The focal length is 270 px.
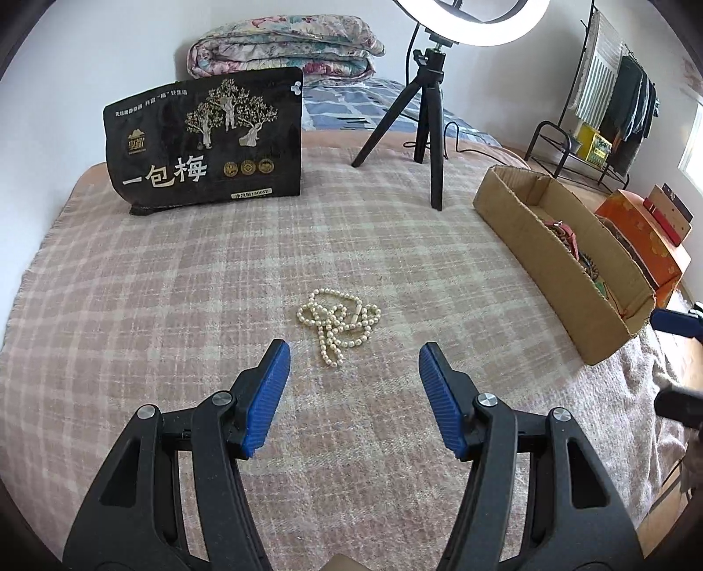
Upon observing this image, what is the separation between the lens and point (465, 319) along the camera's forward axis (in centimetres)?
21.0

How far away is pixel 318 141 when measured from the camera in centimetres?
40.7

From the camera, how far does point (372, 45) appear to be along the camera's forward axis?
735 mm

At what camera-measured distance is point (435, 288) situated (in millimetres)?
229

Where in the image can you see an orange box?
(646, 246)

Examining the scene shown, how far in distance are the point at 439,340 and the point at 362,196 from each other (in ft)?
0.62

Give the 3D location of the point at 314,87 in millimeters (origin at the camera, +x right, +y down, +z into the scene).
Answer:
(-142, -711, 828)

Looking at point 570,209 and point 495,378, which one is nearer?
point 495,378

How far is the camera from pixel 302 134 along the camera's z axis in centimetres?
42.3

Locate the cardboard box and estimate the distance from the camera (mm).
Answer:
[558, 259], 206 mm

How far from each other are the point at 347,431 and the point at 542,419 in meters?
0.12

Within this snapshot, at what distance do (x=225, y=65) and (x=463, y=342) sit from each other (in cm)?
108.0

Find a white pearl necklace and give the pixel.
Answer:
(337, 323)

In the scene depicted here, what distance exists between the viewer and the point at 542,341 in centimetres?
20.1

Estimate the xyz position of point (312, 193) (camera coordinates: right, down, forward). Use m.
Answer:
(-0.047, -0.097, 0.303)

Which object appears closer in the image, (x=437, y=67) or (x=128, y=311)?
(x=128, y=311)

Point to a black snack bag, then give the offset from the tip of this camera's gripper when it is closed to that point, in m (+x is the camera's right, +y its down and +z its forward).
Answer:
[207, 141], offset (-0.151, -0.176, 0.097)

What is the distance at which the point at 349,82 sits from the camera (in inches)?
34.32

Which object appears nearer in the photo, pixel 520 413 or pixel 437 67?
pixel 520 413

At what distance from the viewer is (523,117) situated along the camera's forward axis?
1.52 metres

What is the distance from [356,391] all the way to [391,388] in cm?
2.3
